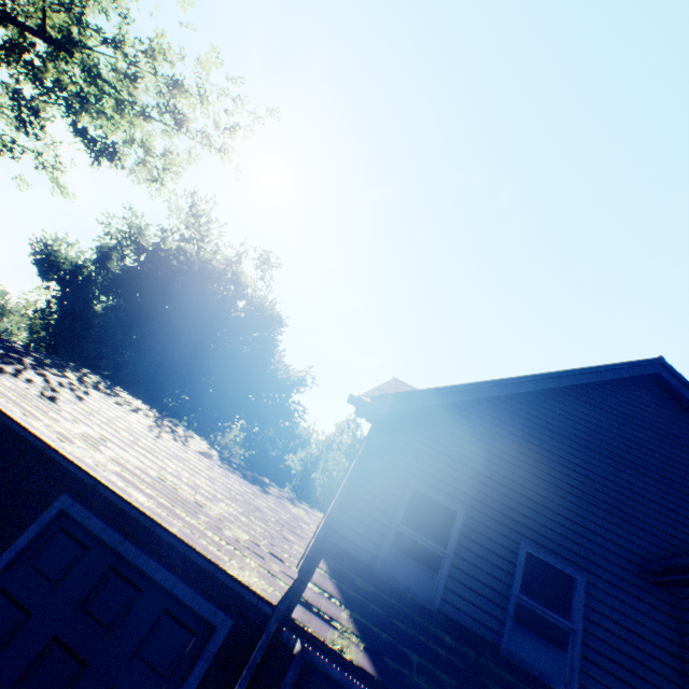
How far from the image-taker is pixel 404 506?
5941 mm

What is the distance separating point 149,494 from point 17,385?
12.9ft

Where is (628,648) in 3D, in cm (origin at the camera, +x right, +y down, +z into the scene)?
(415, 445, 504)

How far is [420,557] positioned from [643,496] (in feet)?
32.7

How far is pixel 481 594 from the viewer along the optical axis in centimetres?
530

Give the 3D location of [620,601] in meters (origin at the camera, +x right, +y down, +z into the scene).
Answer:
(4.32, 4.01, 5.39)

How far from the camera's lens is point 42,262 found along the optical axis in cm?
2870

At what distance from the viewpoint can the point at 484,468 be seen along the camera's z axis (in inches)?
256

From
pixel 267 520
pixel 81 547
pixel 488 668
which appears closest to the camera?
pixel 488 668

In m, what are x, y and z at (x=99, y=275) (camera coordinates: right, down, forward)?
(-21.15, -6.00, 29.75)

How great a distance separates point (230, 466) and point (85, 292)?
26.8 meters

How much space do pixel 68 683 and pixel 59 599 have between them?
1.01 metres

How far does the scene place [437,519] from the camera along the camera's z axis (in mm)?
13742

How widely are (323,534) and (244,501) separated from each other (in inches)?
98.7

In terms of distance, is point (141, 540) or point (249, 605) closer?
point (249, 605)

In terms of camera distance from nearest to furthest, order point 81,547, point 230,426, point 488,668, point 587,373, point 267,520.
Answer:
point 488,668 < point 81,547 < point 267,520 < point 587,373 < point 230,426

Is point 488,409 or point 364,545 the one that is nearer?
point 364,545

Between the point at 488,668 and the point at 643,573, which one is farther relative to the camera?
the point at 643,573

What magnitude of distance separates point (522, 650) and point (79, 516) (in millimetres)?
15527

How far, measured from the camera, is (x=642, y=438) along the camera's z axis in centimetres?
714

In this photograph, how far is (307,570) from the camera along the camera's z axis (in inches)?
209

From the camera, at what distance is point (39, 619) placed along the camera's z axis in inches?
188

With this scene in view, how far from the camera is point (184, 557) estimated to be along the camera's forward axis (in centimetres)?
530
